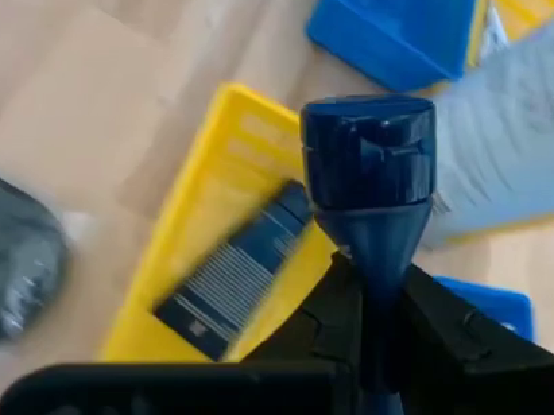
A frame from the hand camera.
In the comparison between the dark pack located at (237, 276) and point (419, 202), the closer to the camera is point (419, 202).
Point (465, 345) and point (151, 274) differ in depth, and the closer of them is point (465, 345).
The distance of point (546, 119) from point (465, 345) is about 166 mm.
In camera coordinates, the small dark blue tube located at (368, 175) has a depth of 80 mm.
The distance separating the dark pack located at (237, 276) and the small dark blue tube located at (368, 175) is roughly 163 mm.
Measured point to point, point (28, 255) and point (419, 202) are 189 mm apart.
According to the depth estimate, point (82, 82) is 243 mm from the camera.
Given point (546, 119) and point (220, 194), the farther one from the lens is point (220, 194).
